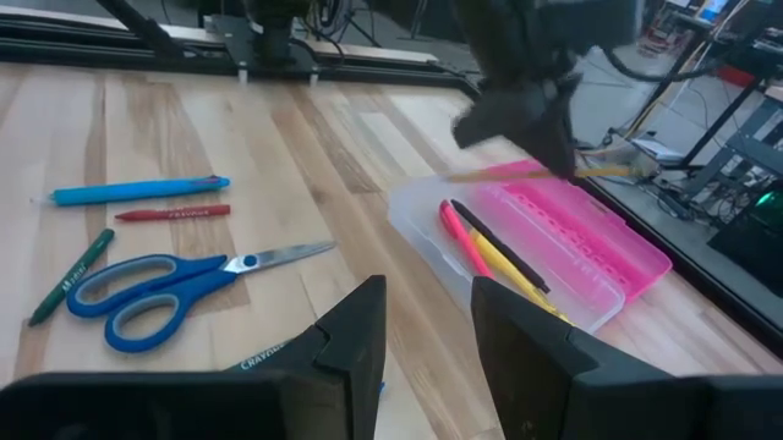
> If the green crayon at pixel [55, 297] and the pink pen at pixel [449, 219] were lined up directly in front of the lens without changing how far each is from it, which would stay fully visible, the pink pen at pixel [449, 219] or the green crayon at pixel [55, 297]?
the green crayon
> Compared with the left side of the image, does the right side show less or more of the green crayon at pixel [55, 297]?
less
> Taking horizontal pixel position as a number rising toward the right, does the green crayon at pixel [55, 297] score higher than the pink pen at pixel [449, 219]?
no
> Which side of the photo, bottom or top, should a crop start from so that the pink pen at pixel [449, 219] disappears before the green crayon at pixel [55, 297]?
top
> Relative to the pink pen at pixel [449, 219], does the green crayon at pixel [55, 297] belong to the background or the foreground of the shot?
the foreground
